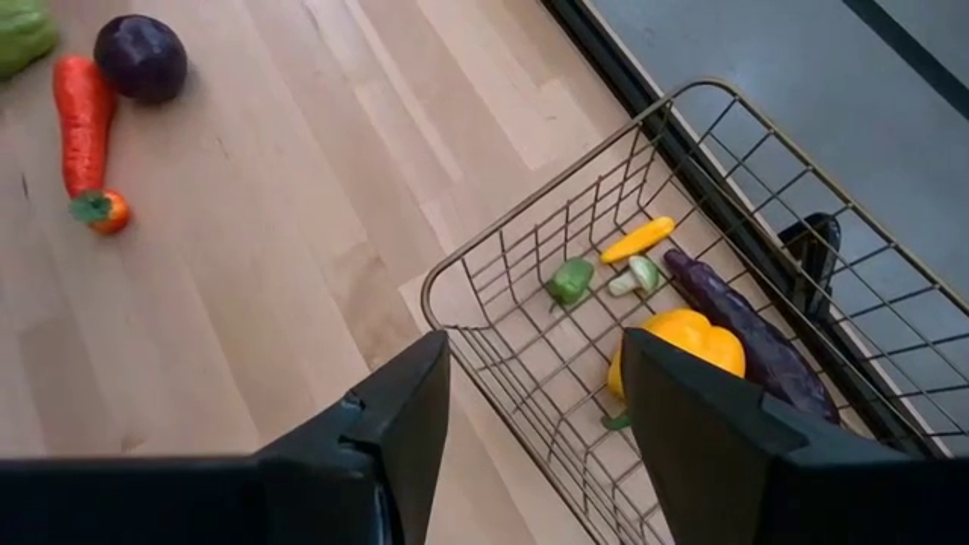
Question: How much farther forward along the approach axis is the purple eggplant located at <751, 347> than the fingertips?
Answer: 190 millimeters

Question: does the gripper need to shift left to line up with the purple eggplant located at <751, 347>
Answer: no

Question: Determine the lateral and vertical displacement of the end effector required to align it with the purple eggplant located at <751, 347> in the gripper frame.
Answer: 168 millimeters right, 104 millimeters down

